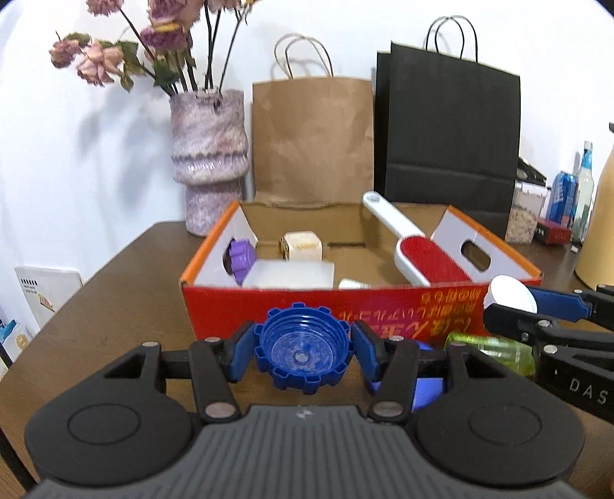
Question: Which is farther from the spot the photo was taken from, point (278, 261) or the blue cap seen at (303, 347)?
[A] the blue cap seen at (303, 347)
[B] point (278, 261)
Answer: B

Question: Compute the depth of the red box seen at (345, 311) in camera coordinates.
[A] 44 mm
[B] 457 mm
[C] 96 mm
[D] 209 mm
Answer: D

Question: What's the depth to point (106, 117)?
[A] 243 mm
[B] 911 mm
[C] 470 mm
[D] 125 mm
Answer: C

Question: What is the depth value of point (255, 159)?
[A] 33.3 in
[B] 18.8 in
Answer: B

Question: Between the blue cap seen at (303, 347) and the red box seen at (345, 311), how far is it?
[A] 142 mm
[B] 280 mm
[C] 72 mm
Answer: C

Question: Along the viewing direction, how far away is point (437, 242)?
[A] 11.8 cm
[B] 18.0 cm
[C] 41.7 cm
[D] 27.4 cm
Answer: C

